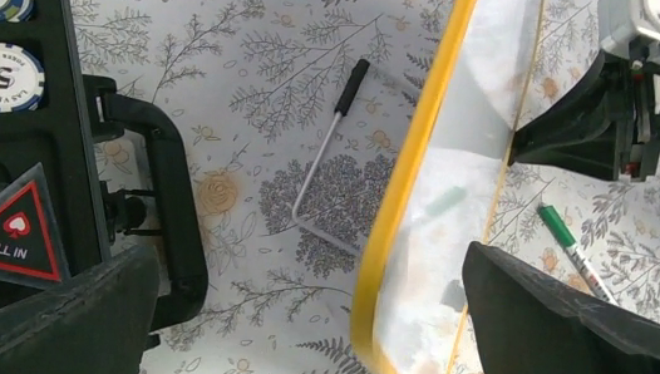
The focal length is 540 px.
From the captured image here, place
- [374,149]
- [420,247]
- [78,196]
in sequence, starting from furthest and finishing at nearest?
1. [374,149]
2. [78,196]
3. [420,247]

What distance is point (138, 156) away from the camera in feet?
1.15

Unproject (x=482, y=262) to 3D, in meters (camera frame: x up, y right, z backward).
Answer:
(-0.019, 0.038, -0.137)

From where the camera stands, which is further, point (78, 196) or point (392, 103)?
point (392, 103)

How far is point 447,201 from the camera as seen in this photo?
0.20m

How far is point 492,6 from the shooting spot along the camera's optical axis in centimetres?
20.4

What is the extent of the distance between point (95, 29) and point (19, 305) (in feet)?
1.02

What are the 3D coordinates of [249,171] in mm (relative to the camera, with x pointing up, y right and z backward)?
(11, -58, -382)

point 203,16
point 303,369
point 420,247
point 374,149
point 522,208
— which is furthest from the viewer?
point 522,208

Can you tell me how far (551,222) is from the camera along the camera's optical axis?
487 mm

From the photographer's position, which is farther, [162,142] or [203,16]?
[203,16]

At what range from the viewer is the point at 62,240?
0.924 ft

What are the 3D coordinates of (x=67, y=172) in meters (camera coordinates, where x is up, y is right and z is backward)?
(0.008, -0.140, -0.284)

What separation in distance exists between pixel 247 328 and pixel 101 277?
0.26m

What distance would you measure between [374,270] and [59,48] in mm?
244

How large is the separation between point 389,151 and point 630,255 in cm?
28.0

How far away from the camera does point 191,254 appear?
33.2 cm

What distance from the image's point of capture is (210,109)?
38.1 centimetres

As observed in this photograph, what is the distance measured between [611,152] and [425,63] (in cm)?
16.6

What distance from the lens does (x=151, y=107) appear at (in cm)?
33.7

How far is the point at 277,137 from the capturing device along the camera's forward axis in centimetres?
39.8

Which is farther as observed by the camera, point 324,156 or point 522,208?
point 522,208

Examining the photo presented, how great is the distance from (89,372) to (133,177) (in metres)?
0.26
